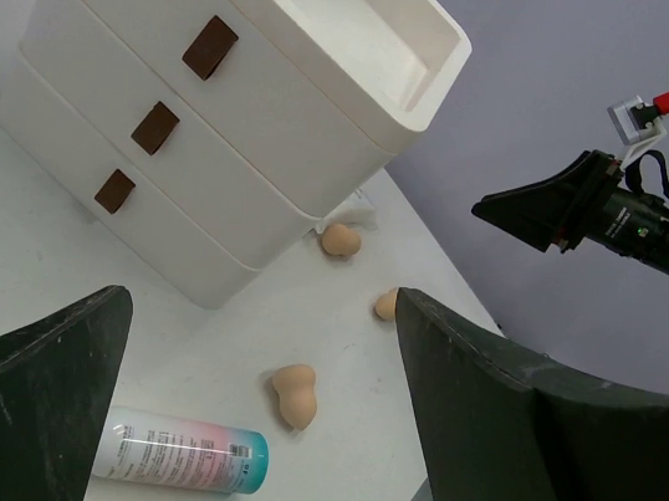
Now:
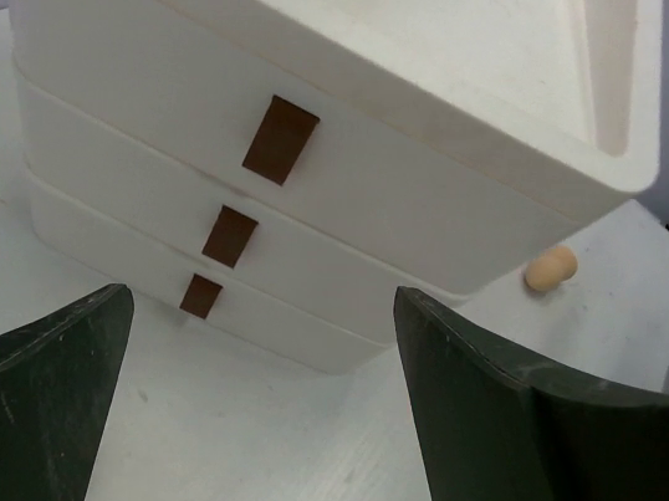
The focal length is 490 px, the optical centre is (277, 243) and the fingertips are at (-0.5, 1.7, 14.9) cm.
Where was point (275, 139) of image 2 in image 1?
[208, 44]
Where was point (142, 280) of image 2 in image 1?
[70, 173]
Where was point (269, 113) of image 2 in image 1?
[208, 26]
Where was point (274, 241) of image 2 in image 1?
[187, 140]
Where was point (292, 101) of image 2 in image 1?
[225, 22]
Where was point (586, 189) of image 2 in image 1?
[388, 124]
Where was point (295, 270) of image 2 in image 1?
[195, 171]
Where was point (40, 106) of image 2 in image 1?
out of view
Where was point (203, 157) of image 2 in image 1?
[156, 53]
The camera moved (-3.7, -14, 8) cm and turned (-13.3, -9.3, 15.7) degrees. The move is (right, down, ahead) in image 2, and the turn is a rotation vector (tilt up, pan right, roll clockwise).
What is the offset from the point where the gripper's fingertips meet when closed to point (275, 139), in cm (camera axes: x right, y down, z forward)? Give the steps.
Same point in image 1: (208, 44)
Lens distortion: small
Without the rotation = (208, 44) rotated by (13.3, 9.3, -15.7) degrees = (210, -79)
Disparity in y = -79 - 139 = -218 px
Pixels from centre = -79 - 243 = -322 px
Depth = (focal length * move down - pixels from centre * move ahead) / disparity = (490 * (-14) - (-322) * 8) / (-218) = (-6860 - (-2576)) / (-218) = -4284 / (-218) = 19.7 cm
Right of the camera = (x - centre x) * depth / focal length = (275 - 277) * 19.7 / 490 = -0.1 cm
Down from the camera = (y - centre y) * depth / focal length = (139 - 243) * 19.7 / 490 = -4.2 cm
From the fingertips = (right, down, depth) - fingertips = (-0.1, -4.2, 19.7) - (-0.5, 1.7, 14.9) = (0.4, -5.9, 4.8) cm
Between the fingers? no
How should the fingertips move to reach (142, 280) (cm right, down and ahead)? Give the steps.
Same point in image 1: (70, 173)
Lens distortion: small
Without the rotation = (70, 173) rotated by (13.3, 9.3, -15.7) degrees = (124, 109)
Disparity in y = 109 - 280 = -171 px
Pixels from centre = 109 - 243 = -134 px
Depth = (focal length * move down - pixels from centre * move ahead) / disparity = (490 * (-14) - (-134) * 8) / (-171) = (-6860 - (-1072)) / (-171) = -5788 / (-171) = 33.8 cm
Right of the camera = (x - centre x) * depth / focal length = (142 - 277) * 33.8 / 490 = -9.3 cm
Down from the camera = (y - centre y) * depth / focal length = (280 - 243) * 33.8 / 490 = 2.6 cm
From the fingertips = (right, down, depth) - fingertips = (-9.3, 2.6, 33.8) - (-0.5, 1.7, 14.9) = (-8.8, 0.9, 18.9) cm
Between the fingers? no
